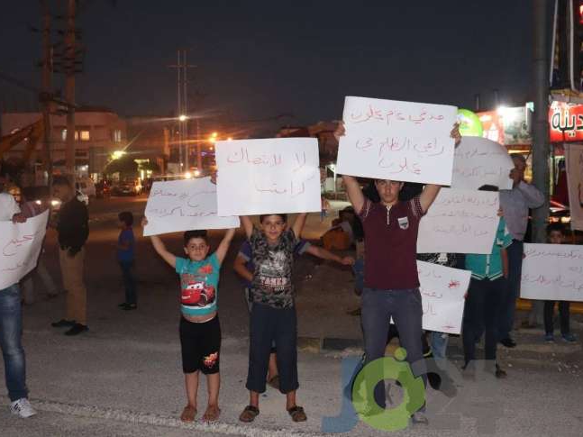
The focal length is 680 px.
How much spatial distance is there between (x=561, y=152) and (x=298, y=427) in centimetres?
1907

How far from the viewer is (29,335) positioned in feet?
25.7

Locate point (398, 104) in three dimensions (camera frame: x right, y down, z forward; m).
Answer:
(0.77, -0.82, 4.84)

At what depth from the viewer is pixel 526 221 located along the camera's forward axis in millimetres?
6882

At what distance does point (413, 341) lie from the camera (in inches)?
186

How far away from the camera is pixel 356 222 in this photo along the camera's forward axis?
6.53 meters

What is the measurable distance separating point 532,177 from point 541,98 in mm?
894

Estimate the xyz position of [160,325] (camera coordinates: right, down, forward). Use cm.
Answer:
(-161, 132, 840)

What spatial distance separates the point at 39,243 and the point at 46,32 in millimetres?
33133

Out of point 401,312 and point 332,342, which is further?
point 332,342

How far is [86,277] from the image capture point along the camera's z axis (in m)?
12.7

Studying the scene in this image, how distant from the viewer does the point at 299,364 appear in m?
6.58

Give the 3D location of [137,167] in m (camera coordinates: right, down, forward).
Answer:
(-18.05, -6.02, 79.91)

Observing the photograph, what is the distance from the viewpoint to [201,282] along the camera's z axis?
196 inches

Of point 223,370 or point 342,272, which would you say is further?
point 342,272

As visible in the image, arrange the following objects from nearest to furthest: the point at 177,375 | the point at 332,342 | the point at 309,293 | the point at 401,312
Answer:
1. the point at 401,312
2. the point at 177,375
3. the point at 332,342
4. the point at 309,293

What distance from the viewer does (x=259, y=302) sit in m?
4.88

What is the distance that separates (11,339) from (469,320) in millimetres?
3785

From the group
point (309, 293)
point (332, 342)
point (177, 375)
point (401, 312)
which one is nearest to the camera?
point (401, 312)

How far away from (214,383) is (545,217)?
14.5 ft

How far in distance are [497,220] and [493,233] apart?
143 millimetres

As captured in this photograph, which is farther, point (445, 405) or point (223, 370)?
point (223, 370)

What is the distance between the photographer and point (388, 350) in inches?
281
